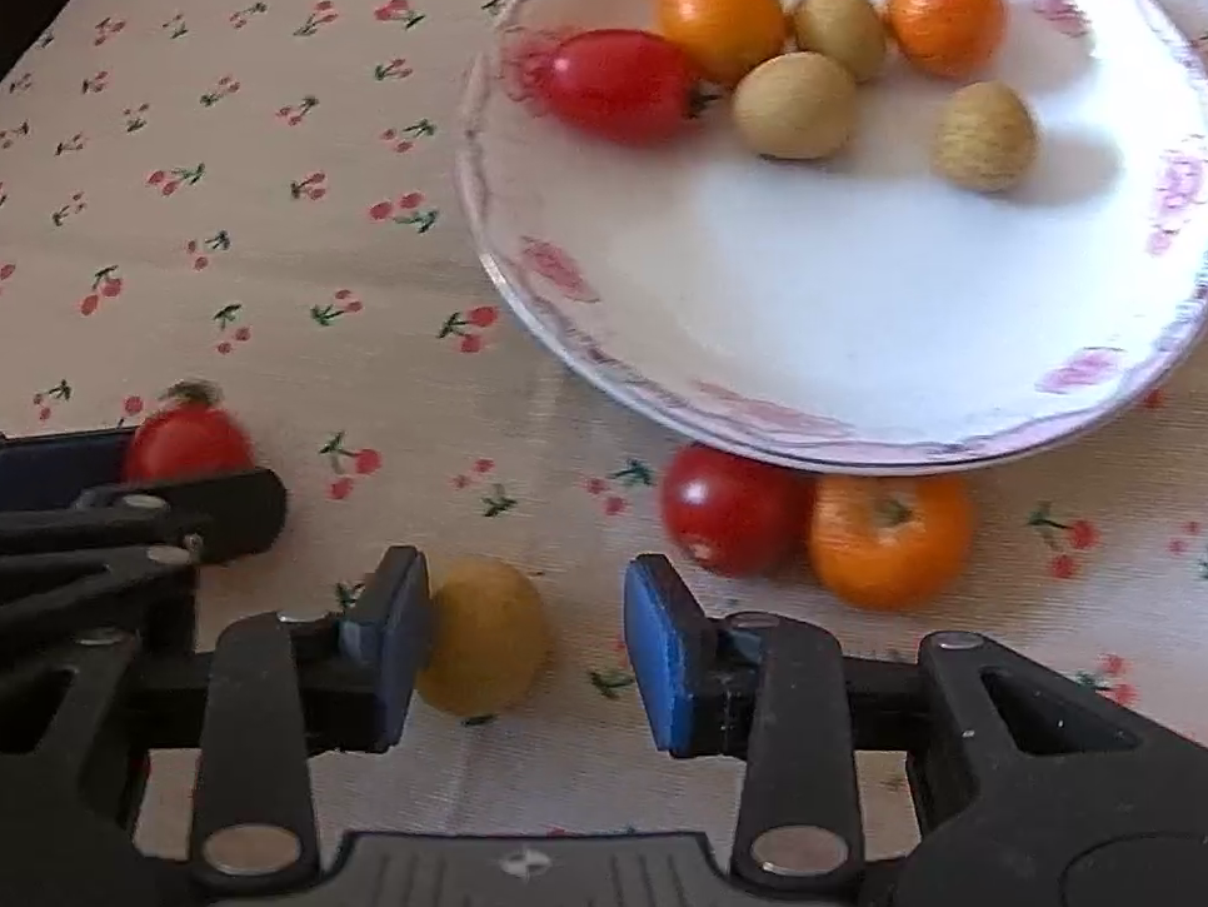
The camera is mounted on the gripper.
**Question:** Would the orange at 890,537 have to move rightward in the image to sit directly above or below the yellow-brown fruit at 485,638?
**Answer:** no

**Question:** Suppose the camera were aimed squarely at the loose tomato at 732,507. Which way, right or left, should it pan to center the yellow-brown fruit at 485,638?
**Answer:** left

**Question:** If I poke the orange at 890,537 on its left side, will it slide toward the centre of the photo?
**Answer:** no

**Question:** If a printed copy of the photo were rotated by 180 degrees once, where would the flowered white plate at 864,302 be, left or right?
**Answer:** left

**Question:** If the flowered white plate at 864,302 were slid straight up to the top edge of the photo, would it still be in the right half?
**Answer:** yes

